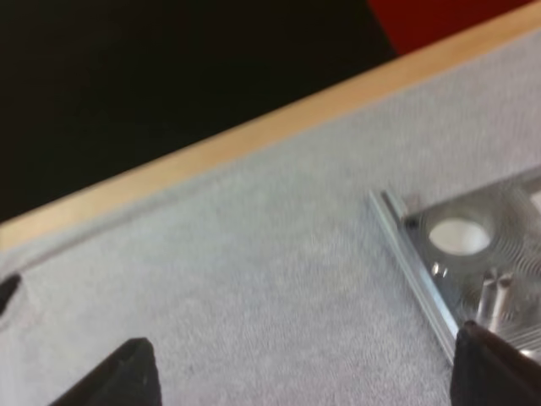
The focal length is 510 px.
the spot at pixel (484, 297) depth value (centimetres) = 34.1
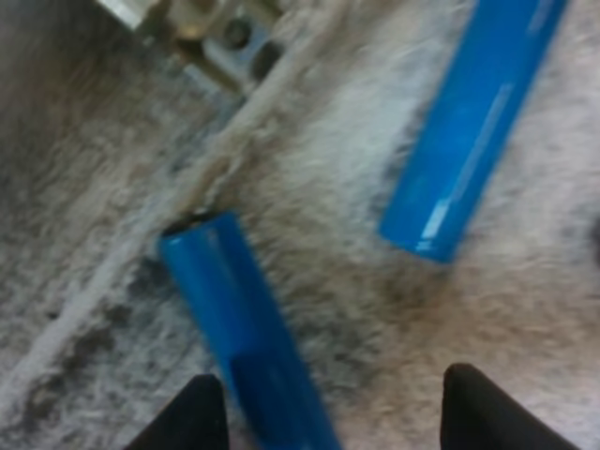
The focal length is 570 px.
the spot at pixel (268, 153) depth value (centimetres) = 13.0
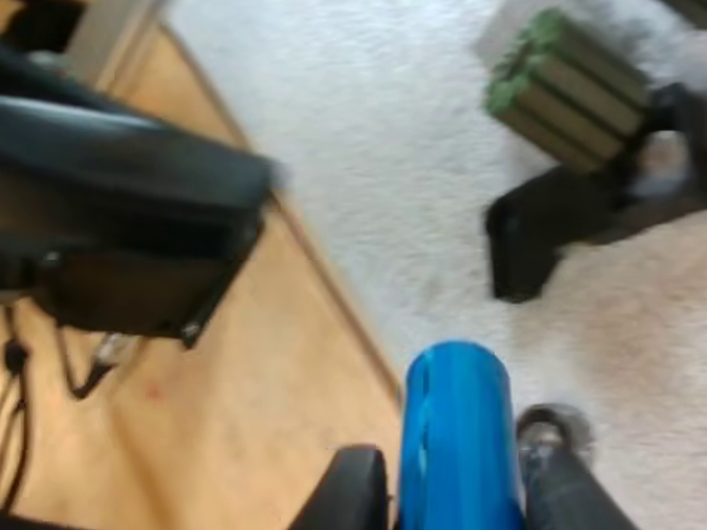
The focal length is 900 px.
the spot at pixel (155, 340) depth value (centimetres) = 55.3
